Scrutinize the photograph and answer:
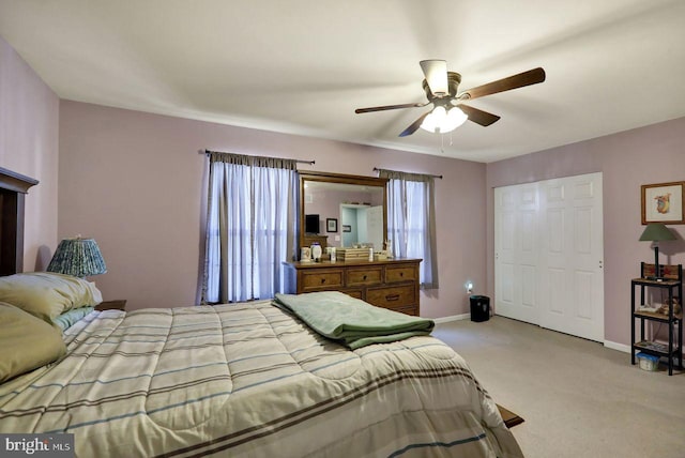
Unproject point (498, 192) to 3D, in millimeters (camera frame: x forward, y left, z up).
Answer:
(5094, -2567, 609)

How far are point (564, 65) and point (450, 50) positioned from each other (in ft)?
2.99

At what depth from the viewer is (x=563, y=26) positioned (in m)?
1.80

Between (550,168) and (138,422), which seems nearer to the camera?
(138,422)

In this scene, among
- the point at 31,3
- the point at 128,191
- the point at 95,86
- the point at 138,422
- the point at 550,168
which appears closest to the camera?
the point at 138,422

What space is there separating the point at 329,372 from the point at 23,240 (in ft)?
7.89

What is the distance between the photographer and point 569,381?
2.82 meters

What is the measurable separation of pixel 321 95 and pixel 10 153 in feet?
7.36

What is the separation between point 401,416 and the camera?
1247 mm

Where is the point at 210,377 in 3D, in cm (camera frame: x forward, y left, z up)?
(113, 48, -54)

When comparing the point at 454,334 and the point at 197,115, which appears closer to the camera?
the point at 197,115

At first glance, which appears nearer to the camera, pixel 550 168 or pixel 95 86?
pixel 95 86

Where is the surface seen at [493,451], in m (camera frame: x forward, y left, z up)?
(1.38, -0.68, -0.99)

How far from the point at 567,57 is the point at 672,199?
2.35m

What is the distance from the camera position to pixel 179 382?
1089 mm

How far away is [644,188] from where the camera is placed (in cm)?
340

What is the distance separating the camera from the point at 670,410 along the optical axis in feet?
7.66

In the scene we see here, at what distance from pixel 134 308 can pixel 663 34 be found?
4576 mm

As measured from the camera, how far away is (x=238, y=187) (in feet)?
11.2

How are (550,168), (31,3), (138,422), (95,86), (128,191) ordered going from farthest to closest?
1. (550,168)
2. (128,191)
3. (95,86)
4. (31,3)
5. (138,422)

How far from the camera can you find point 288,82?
98.1 inches

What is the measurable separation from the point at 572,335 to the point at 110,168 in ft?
18.7

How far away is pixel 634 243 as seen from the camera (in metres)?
3.52
